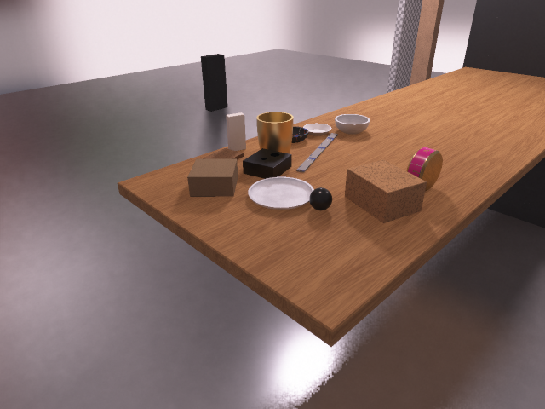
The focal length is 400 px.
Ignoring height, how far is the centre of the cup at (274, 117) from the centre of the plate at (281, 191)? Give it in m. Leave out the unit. 0.225
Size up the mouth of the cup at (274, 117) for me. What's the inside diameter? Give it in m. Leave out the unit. 0.080
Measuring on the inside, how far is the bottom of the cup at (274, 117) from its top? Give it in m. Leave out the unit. 0.084
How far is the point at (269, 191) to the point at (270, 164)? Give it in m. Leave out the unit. 0.074
